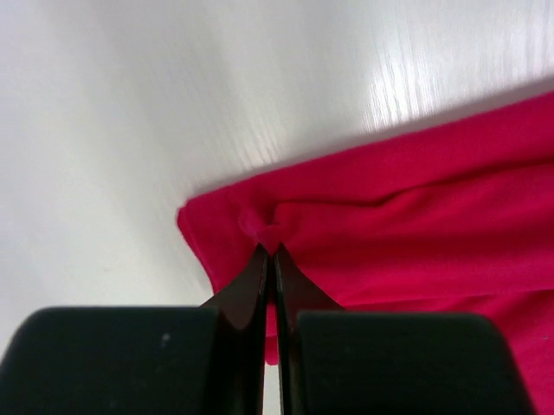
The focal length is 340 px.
Question: Give me the range from the camera to point (29, 192). Measure in mm.
Answer: Approx. 183 mm

Question: what is distance of point (363, 92) to the camera
Measure in mm.
Answer: Approx. 131 mm

Question: Do you think point (23, 84) or point (433, 106) is closer to the camera?
Answer: Point (433, 106)

